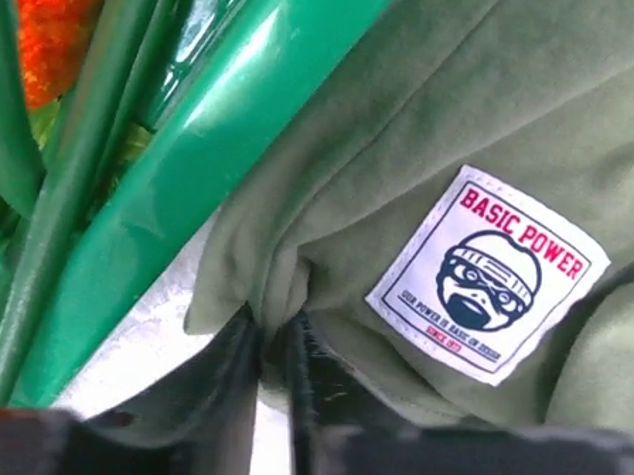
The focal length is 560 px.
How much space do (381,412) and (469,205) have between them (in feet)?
0.215

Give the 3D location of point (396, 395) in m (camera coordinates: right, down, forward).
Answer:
(0.021, 0.041, 0.143)

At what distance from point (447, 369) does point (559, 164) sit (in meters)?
0.058

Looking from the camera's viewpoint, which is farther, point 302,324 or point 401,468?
point 302,324

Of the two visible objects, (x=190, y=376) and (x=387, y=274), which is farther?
(x=387, y=274)

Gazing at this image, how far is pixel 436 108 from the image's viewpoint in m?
0.124

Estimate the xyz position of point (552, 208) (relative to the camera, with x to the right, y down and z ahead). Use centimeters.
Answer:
(5.5, -0.7, 13.1)

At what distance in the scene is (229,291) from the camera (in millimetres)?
146

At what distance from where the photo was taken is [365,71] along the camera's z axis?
125mm

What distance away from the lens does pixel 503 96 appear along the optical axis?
0.120 meters

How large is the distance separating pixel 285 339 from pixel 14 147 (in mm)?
69

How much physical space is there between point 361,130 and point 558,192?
0.157ft

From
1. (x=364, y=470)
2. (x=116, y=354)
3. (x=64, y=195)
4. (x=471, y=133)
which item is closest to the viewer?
(x=364, y=470)

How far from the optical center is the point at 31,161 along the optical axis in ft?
0.273

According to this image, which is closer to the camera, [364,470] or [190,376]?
[364,470]

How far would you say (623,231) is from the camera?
0.132m

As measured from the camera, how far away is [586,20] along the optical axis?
0.116 metres

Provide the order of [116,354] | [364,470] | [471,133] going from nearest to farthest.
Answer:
[364,470] → [471,133] → [116,354]

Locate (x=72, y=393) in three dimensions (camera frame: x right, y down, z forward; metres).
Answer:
(-0.078, 0.050, 0.171)

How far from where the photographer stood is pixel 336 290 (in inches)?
5.53

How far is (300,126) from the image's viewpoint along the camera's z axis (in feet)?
0.425

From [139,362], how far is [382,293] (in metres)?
0.078

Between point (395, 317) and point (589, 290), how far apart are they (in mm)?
48
